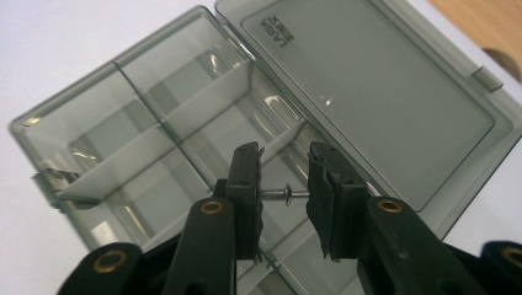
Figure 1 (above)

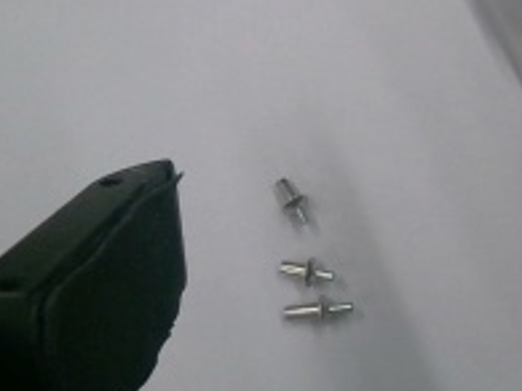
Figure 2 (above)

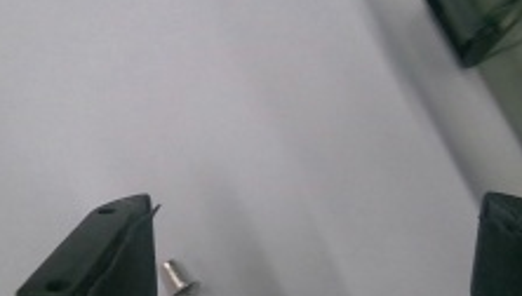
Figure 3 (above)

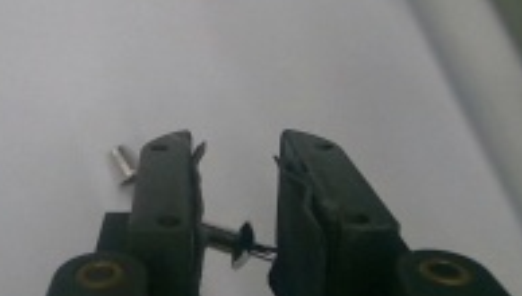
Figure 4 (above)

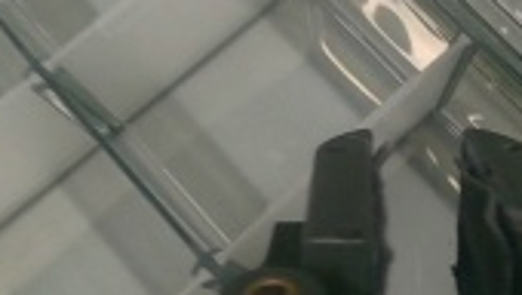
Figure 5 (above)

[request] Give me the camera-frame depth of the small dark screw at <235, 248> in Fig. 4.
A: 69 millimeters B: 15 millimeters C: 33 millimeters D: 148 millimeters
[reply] D: 148 millimeters
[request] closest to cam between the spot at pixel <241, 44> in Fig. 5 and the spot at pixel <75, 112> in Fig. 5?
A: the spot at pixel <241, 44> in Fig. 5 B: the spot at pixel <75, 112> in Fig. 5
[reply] B: the spot at pixel <75, 112> in Fig. 5
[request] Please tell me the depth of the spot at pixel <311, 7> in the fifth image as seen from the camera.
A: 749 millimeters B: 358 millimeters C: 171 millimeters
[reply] C: 171 millimeters
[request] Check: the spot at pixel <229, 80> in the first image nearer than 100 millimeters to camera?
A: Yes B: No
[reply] B: No
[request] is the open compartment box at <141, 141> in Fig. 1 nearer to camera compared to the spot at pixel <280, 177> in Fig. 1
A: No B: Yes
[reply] B: Yes
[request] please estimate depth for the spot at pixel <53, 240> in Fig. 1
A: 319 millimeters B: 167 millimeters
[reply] B: 167 millimeters
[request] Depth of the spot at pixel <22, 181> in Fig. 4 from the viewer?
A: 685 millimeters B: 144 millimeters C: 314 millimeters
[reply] B: 144 millimeters
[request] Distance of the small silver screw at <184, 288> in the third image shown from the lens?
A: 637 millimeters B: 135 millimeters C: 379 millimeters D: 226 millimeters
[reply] B: 135 millimeters
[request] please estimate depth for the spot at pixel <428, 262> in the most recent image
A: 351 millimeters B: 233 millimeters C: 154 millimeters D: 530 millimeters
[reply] C: 154 millimeters
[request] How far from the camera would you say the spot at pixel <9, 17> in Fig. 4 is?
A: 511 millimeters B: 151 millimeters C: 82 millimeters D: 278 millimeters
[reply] B: 151 millimeters
